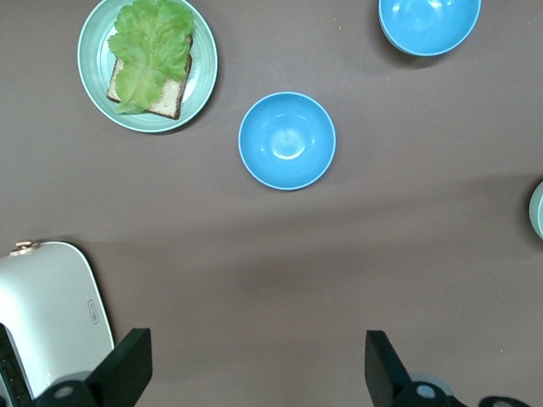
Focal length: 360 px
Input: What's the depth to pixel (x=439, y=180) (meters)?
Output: About 0.551 meters from the camera.
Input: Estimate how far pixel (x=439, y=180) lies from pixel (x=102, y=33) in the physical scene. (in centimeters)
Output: About 54.7 centimeters.
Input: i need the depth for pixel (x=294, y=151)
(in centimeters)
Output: Somewhere near 53.9 centimeters.
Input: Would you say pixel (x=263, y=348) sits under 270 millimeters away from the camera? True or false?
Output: false
